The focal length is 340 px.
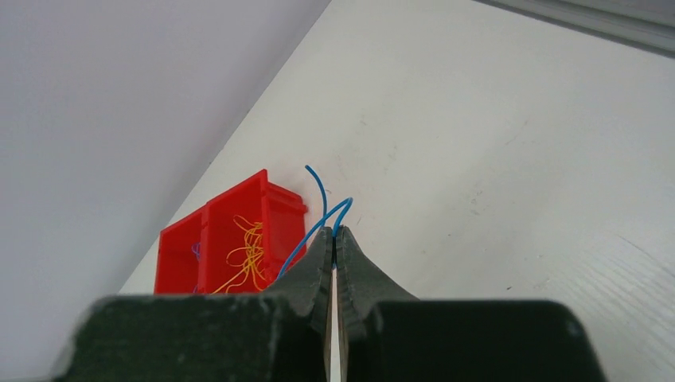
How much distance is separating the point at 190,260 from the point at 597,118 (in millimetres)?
545

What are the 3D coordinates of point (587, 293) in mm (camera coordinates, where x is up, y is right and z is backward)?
(-75, 188, -257)

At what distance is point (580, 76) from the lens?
312 millimetres

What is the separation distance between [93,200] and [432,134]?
60.8 cm

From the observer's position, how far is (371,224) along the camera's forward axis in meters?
0.40

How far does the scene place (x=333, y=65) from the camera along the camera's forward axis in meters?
0.54

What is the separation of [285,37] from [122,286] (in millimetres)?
622

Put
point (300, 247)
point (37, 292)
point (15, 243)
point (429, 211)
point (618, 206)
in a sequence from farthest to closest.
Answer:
point (37, 292)
point (15, 243)
point (300, 247)
point (429, 211)
point (618, 206)

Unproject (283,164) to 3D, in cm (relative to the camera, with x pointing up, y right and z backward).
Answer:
(4.6, -8.5, -53.4)

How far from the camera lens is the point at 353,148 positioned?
0.46m

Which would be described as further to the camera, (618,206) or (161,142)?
(161,142)

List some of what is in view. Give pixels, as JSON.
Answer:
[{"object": "blue strand", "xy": [324, 200]}]

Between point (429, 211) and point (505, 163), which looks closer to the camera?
point (505, 163)

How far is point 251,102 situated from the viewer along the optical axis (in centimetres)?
65.6

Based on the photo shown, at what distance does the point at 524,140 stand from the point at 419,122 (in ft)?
0.40

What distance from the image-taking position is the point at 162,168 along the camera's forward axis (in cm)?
65.2

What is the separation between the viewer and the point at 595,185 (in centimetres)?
27.7

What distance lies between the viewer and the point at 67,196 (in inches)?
23.51
